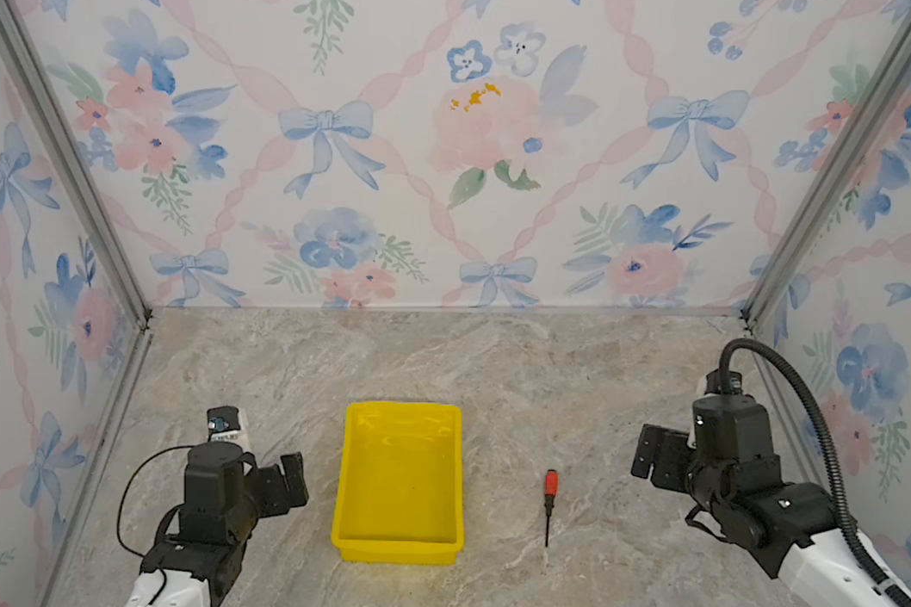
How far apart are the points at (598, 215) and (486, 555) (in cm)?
60.3
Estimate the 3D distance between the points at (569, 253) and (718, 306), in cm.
33.9
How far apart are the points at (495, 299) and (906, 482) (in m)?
0.699
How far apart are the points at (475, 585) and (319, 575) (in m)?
0.219
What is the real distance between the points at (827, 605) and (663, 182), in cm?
73.7
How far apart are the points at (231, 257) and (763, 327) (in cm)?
101.7
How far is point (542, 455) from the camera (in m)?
1.028
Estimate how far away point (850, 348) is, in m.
0.999
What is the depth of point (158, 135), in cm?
98.6
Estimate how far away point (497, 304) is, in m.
1.253
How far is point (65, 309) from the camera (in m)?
1.022
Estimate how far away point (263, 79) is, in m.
0.927
